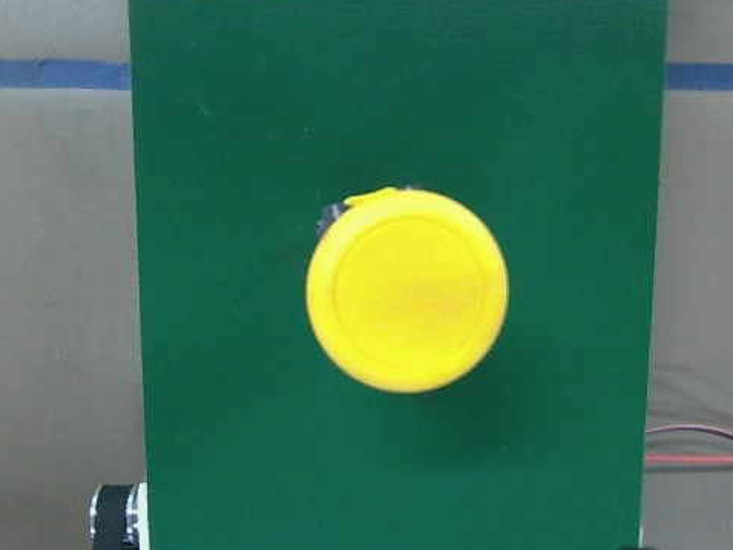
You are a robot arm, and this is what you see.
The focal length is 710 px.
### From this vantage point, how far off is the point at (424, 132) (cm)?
~20.2 centimetres

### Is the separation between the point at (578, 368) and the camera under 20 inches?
yes

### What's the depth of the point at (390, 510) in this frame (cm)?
~21.1 centimetres

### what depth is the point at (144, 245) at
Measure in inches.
~7.8 inches

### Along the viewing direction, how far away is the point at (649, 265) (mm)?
~207 millimetres

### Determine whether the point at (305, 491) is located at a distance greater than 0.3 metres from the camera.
no

